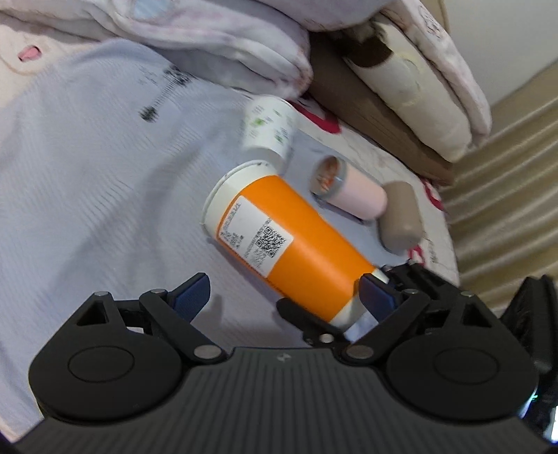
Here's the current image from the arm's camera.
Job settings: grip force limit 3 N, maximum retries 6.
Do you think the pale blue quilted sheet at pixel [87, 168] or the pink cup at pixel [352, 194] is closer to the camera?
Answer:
The pale blue quilted sheet is nearer.
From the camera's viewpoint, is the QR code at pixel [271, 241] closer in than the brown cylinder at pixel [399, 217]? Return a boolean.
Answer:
True
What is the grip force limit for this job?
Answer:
3 N
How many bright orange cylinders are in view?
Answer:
There is one bright orange cylinder.
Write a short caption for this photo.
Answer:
A black gripper reaches an orange cylinder with a white label, with paler containers lying behind it.
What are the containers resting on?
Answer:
A pale blue cloth, like bedding
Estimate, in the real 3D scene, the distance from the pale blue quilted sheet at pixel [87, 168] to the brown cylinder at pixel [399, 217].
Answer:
Roughly 419 mm in a straight line.
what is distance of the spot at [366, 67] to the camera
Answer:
436 mm or so.
